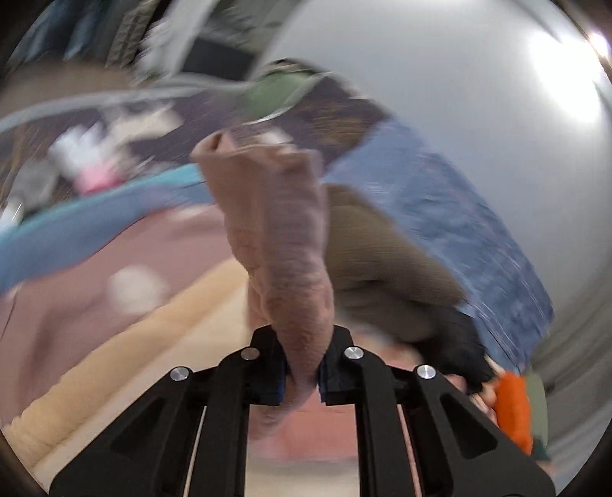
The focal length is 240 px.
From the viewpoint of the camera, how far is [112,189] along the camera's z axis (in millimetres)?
236

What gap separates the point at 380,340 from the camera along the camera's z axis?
340 millimetres

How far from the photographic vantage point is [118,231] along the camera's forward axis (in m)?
0.227

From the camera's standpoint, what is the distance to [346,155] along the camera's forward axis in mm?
914

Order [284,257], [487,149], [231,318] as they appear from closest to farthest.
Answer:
[284,257], [231,318], [487,149]

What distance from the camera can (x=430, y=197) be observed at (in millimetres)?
895

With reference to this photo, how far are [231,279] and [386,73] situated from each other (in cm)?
127.7

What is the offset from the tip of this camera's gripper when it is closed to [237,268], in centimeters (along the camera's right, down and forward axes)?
(-8.9, -0.6, 18.5)

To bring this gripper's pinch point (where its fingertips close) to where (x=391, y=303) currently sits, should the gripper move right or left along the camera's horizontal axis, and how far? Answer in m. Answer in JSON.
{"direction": "right", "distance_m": 0.145}

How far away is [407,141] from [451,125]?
0.988 feet

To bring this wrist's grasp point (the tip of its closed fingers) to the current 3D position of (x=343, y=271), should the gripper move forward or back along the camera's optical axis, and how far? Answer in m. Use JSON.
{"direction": "forward", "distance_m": 0.191}

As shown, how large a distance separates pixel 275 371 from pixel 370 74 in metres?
1.371

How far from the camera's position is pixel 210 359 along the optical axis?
7.75 inches

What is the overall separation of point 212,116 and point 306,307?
0.595m

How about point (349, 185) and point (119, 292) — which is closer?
point (119, 292)

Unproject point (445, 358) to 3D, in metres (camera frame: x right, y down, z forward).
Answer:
(0.259, 0.203, 0.334)

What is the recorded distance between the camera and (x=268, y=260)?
2.91 inches

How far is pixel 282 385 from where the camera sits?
6.8 cm

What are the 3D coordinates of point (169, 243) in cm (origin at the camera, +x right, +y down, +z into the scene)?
(-17.4, -0.4, 27.3)

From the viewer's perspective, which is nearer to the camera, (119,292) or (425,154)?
(119,292)

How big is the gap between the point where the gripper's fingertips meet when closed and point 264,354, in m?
0.052

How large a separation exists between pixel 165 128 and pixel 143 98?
5.38 inches

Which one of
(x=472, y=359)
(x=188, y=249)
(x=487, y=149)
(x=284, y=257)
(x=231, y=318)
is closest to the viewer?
(x=284, y=257)

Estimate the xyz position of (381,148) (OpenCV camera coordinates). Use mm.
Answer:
(343, -423, 912)

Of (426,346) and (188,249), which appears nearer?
(188,249)

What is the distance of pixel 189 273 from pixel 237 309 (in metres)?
0.074

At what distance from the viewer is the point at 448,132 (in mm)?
901
